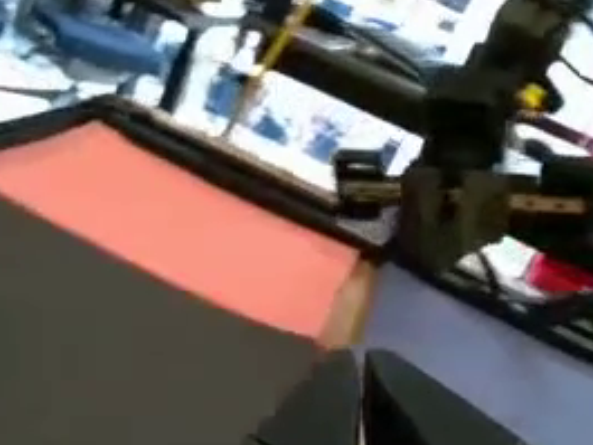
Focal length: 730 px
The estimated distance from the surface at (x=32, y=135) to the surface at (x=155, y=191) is 12.1 cm.
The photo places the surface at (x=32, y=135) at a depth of 65.4 cm.
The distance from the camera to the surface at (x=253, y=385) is 44.9 cm.
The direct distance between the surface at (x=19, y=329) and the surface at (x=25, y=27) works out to 335.6 cm.
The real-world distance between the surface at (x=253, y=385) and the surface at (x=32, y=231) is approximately 19.3 cm.
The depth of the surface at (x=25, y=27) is 341.0 cm.
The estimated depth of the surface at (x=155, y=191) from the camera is 66.9 cm.
